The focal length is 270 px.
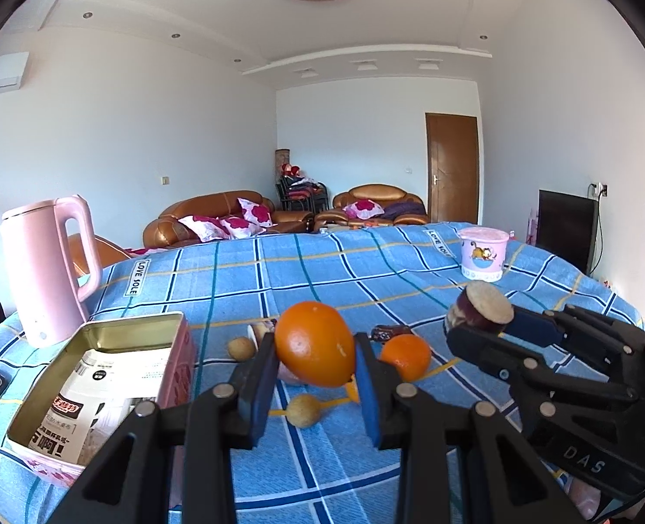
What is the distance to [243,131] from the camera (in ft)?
11.728

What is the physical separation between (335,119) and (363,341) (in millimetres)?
4722

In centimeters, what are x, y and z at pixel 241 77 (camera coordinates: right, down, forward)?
(-123.0, -290.9, 328.8)

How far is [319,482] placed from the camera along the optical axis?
0.124 metres

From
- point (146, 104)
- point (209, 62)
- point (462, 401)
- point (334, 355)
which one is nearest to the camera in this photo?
point (334, 355)

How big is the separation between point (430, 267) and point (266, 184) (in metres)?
4.150

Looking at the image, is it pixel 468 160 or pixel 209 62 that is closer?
pixel 209 62

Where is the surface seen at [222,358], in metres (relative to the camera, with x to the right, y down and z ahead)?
(-0.106, 0.101, 0.253)

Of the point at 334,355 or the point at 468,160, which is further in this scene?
the point at 468,160

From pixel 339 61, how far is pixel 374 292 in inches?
162.27

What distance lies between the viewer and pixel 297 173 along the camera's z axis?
426.4 centimetres

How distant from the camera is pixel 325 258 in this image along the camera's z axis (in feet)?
1.600

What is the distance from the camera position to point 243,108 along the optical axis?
3.489m

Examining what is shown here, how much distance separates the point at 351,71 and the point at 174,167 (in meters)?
3.118

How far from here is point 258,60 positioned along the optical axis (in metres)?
2.979

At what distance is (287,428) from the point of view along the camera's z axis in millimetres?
171

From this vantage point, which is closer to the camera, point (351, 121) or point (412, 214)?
point (412, 214)

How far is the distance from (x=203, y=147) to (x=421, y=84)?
3565 mm

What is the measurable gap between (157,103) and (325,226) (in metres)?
2.580

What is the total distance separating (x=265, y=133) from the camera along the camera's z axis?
4117mm

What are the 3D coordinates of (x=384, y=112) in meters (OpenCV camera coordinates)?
(1.043, -2.506, 3.852)

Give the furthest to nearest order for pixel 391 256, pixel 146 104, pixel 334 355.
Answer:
1. pixel 146 104
2. pixel 391 256
3. pixel 334 355

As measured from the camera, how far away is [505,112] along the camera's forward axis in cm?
262.5
